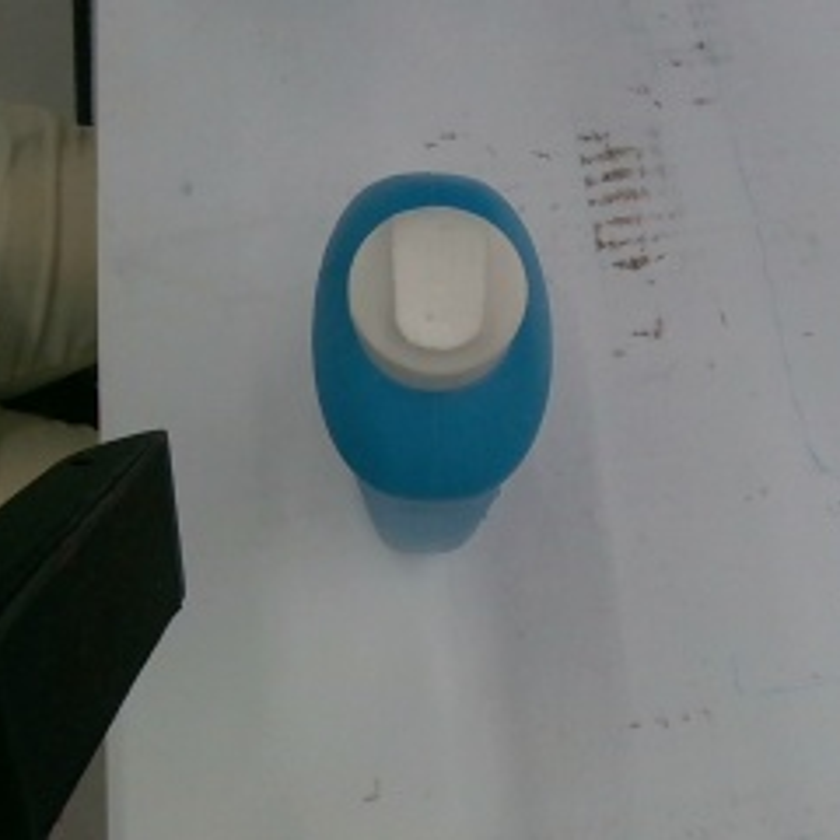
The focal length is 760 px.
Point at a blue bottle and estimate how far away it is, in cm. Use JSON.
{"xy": [432, 330], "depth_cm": 12.9}
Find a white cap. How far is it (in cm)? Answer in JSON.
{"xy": [435, 285], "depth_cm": 12.9}
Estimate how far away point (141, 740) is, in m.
0.294
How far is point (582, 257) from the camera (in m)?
0.351
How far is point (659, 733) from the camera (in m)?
0.303
